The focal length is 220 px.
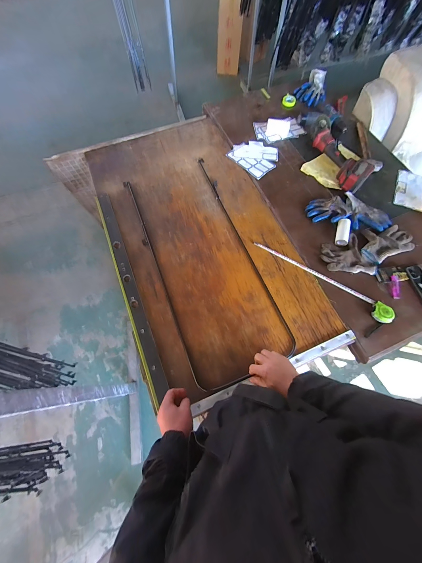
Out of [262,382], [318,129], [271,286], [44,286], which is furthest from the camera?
[44,286]

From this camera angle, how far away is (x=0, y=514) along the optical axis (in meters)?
1.111

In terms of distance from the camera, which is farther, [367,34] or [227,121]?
[367,34]

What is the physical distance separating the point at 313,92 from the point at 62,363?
1.916 metres

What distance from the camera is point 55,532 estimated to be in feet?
3.611

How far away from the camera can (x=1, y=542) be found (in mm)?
1085

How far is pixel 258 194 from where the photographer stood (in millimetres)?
917

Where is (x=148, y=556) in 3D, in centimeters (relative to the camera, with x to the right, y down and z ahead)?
(-8.5, 37.5, 29.9)

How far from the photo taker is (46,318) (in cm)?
153.5

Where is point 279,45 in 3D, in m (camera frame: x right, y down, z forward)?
(0.524, -1.813, 1.677)

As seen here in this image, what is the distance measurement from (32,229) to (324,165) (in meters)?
2.109

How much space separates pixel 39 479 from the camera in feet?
3.065

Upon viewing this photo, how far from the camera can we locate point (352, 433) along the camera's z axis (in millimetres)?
269

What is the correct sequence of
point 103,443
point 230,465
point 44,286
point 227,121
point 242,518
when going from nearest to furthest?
point 242,518, point 230,465, point 227,121, point 103,443, point 44,286

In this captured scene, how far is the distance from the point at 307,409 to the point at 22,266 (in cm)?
207.0

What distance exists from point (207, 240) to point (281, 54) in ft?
6.380

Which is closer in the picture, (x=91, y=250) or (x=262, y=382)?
(x=262, y=382)

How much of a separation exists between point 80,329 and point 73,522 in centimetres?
98.9

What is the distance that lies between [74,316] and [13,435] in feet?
2.414

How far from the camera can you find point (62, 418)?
1278 mm

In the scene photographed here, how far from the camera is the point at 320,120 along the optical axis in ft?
3.291

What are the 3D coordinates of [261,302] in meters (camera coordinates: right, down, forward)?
(0.171, 0.070, 0.747)
